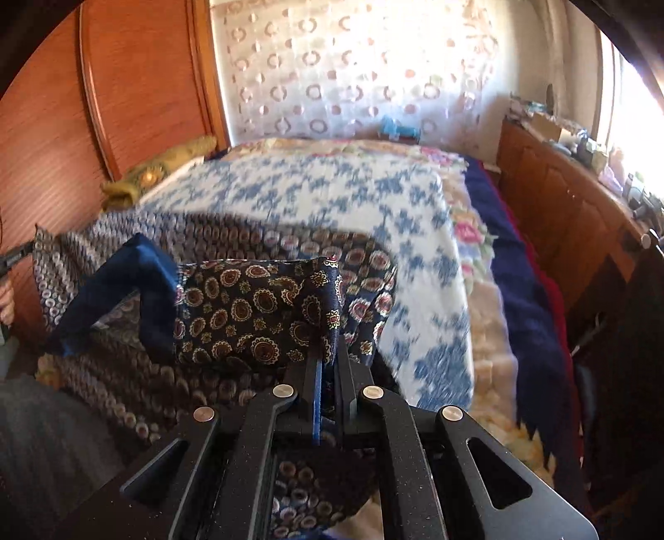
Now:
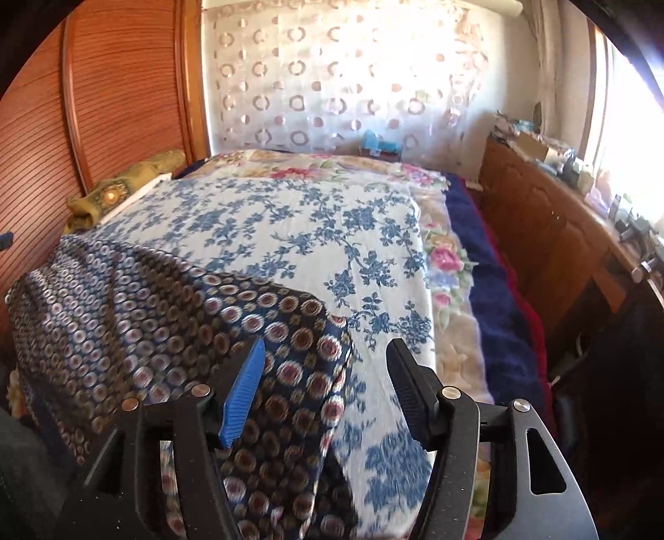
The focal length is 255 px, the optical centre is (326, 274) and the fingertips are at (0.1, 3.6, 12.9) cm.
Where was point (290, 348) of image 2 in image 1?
[345, 263]
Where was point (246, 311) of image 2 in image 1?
[303, 241]
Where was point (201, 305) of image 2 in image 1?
[260, 241]
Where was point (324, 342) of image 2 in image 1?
[375, 256]
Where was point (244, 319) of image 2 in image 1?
[302, 246]
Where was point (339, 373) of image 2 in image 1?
[389, 278]
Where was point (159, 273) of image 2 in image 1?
[215, 228]
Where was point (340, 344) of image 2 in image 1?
[388, 259]
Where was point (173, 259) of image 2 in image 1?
[228, 215]
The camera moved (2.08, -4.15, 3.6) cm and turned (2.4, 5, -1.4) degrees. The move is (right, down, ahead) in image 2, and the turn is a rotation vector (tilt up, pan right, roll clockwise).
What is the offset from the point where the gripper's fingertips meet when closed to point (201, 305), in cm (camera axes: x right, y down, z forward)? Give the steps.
In image 1: (260, 241)
Lens distortion: too large to triangulate
Estimated depth ≈ 18.5 cm
Right of the camera ≈ -10.0 cm
Down from the camera ≈ 2.5 cm
Offset = (right, down, depth) - fingertips = (-10.0, 2.5, 18.5) - (0.1, 3.6, 12.9) = (-10.1, -1.1, 5.6) cm
Would closing now pinch that exact spot? no
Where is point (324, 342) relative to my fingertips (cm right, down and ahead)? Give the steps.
In image 1: (375, 256)
Lens distortion: small
With the camera's turn undone = (375, 256) rotated by (-2.4, -5, 1.4) degrees = (352, 268)
Disparity in y = 268 - 342 = -74 px
Pixels from centre = 268 - 274 = -6 px
Depth = (focal length * move down - pixels from centre * move ahead) / disparity = (255 * (-4.15) - (-6) * 3.6) / (-74) = (-1058.25 - (-21.6)) / (-74) = -1036.65 / (-74) = 14.0 cm
Right of the camera = (x - centre x) * depth / focal length = (324 - 326) * 14.0 / 255 = -0.1 cm
Down from the camera = (y - centre y) * depth / focal length = (342 - 274) * 14.0 / 255 = 3.7 cm
Offset = (right, down, depth) - fingertips = (-0.1, 3.7, 14.0) - (0.1, 3.6, 12.9) = (-0.2, 0.1, 1.1) cm
Would closing now pinch that exact spot? maybe
